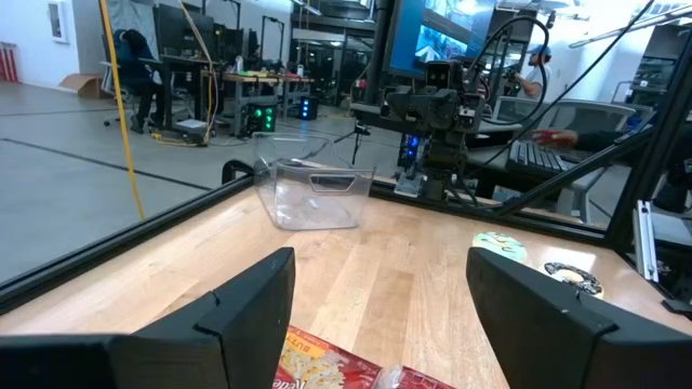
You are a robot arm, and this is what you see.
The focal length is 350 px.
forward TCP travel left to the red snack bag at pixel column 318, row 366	0.134 m
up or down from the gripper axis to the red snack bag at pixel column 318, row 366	down
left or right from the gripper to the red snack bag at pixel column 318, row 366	left
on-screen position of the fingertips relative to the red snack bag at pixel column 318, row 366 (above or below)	above
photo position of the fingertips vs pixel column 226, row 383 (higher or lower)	higher
